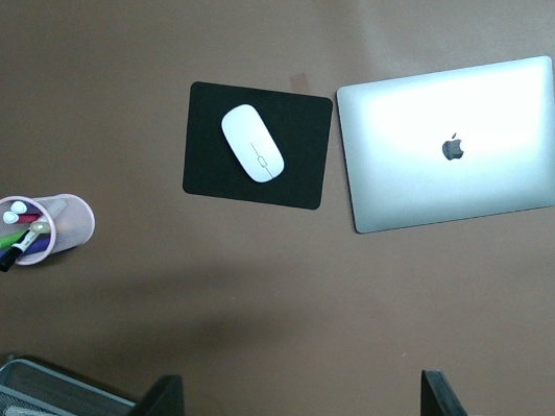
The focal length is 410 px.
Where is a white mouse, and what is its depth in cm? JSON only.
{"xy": [246, 132], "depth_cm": 57.0}
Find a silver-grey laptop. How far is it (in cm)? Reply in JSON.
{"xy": [453, 145], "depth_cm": 57.8}
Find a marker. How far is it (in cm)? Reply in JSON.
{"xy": [9, 218], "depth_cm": 48.2}
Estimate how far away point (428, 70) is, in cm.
57.0
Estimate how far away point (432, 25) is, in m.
0.561
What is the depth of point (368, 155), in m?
0.583
